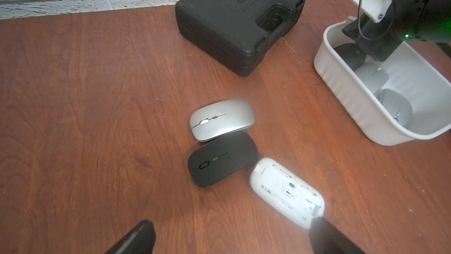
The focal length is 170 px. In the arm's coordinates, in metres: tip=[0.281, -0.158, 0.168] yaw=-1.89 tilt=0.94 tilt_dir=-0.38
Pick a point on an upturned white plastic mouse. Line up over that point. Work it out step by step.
Upturned white plastic mouse: at (286, 192)
Going straight down, the gripper lands at: (225, 220)
Offset right in the image ~ 0.083 m
Offset up in the image ~ 0.032 m
Image right, in the arm's axes = (cos(yaw), sin(yaw)) = (cos(-1.89), sin(-1.89)) = (-0.314, -0.949)
Image up, in the arm's axes = (-sin(yaw), cos(yaw)) = (0.949, -0.314)
Move = offset right * image right + offset up * image up = 0.083 * (-0.314, -0.949) + 0.032 * (0.949, -0.314) = (0.004, -0.089) m
New position = tip + move = (0.281, -0.158) + (0.004, -0.089) = (0.285, -0.247) m
Length of the move = sqrt(0.004**2 + (-0.089)**2) = 0.089 m
Lined up already (within 0.02 m)? 0.089 >= 0.02, so no
